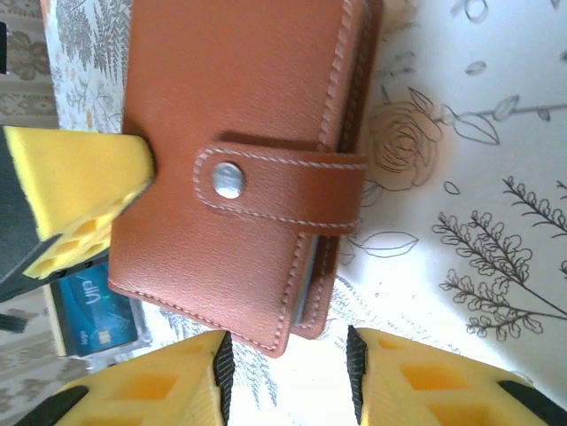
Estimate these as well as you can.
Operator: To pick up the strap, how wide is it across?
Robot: ~1.9 centimeters
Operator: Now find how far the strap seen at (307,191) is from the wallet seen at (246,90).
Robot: ~3.3 centimeters
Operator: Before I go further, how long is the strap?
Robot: ~4.8 centimeters
